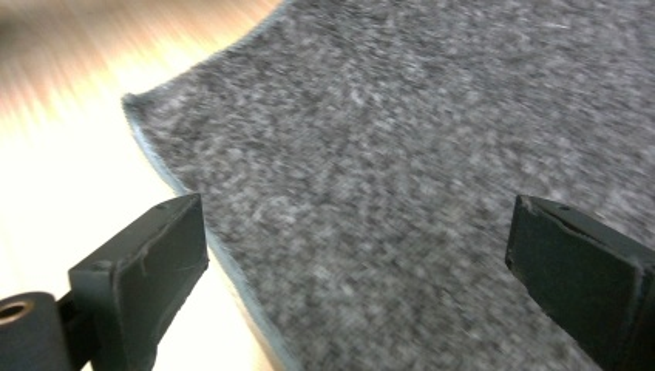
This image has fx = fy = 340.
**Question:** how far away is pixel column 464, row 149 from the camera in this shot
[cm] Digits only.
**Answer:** 16.0

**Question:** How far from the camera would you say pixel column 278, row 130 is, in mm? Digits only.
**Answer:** 169

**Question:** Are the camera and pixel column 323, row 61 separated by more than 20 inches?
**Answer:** no

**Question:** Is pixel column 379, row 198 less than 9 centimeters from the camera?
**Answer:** no

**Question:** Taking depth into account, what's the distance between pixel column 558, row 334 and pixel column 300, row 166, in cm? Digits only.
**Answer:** 12.5

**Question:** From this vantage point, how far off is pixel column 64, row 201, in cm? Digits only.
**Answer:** 15.9

